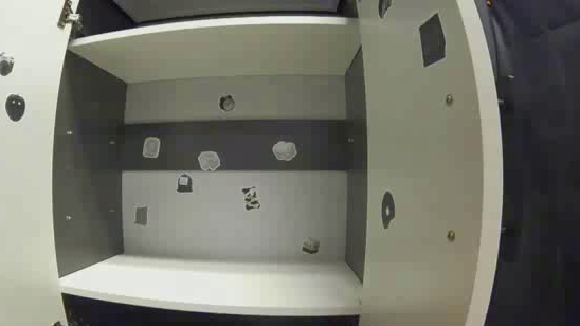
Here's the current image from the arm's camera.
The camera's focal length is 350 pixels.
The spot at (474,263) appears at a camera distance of 7 inches.
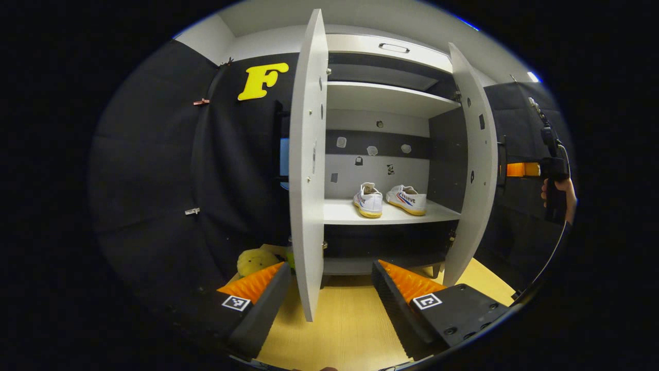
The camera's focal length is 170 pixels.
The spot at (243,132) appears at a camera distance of 30 inches.
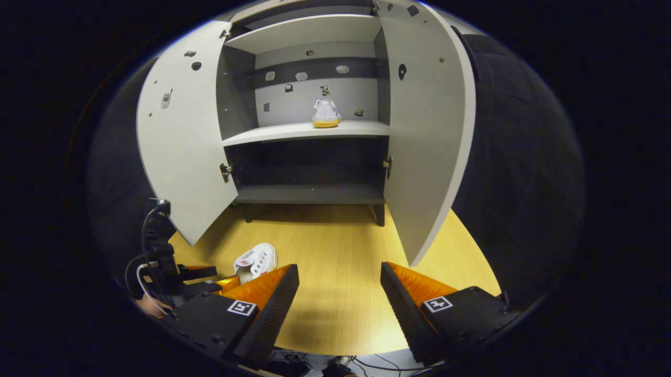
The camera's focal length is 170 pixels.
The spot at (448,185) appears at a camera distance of 6 inches.
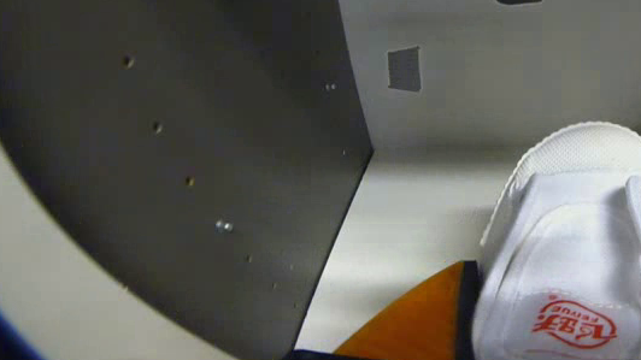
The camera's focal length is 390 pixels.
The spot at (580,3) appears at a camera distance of 8 inches.
